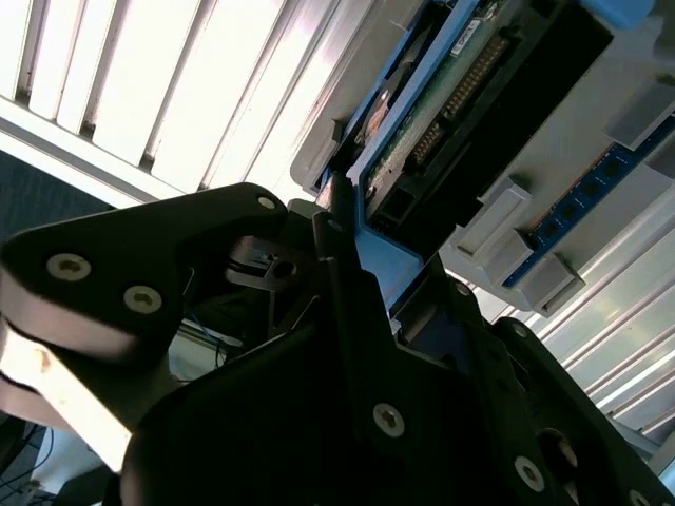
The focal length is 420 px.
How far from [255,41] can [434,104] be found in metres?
0.164

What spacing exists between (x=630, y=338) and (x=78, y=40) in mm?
432

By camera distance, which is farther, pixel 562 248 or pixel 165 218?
pixel 562 248

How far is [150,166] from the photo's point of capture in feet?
0.895

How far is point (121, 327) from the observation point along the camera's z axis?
0.061 metres

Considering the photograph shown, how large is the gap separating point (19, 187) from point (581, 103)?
143.8 cm

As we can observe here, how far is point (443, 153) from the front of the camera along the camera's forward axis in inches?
4.07

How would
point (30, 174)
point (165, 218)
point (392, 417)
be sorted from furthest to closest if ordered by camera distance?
1. point (30, 174)
2. point (165, 218)
3. point (392, 417)

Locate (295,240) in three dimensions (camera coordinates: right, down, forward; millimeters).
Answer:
(-11, -3, 112)

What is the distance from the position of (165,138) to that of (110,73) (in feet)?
0.151

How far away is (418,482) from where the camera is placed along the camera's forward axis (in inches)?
2.41

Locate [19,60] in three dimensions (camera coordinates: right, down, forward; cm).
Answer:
(-18.4, -11.0, 24.0)

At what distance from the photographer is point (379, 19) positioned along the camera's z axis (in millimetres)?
219

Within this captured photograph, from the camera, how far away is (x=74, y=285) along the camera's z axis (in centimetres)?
6.3

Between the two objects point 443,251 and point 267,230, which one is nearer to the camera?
point 267,230

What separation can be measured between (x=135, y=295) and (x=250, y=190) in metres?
0.049

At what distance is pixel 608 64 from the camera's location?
0.223 m

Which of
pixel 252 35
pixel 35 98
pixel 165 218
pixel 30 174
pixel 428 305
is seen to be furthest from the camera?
pixel 30 174

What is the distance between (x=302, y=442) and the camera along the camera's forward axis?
0.200ft

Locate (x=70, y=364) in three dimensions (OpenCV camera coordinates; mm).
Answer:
(-41, 17, 63)

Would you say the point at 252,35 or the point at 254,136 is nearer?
the point at 252,35

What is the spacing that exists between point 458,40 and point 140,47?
0.658ft

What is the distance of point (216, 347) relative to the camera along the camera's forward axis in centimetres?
125.3
